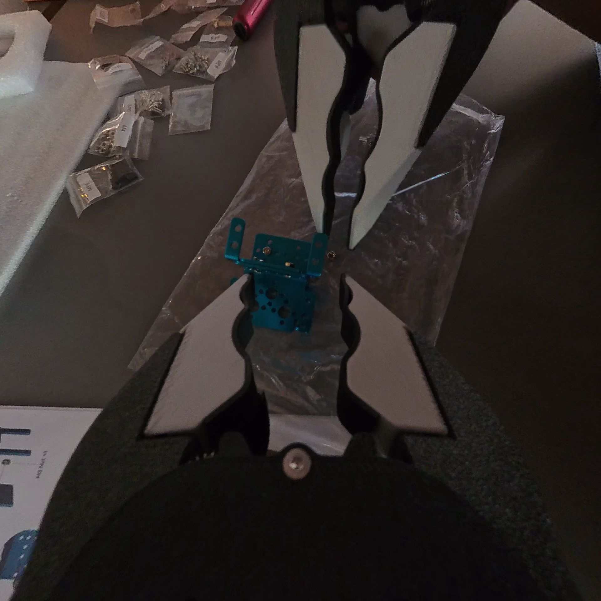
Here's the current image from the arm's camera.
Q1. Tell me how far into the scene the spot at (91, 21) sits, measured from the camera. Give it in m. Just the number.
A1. 0.285

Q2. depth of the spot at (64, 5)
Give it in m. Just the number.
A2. 0.306

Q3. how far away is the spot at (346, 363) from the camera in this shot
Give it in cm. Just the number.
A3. 8.0

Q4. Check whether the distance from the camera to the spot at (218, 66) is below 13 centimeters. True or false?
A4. False.

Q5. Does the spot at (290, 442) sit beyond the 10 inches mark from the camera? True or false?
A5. False.

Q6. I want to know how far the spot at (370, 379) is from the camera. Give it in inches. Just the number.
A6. 2.9

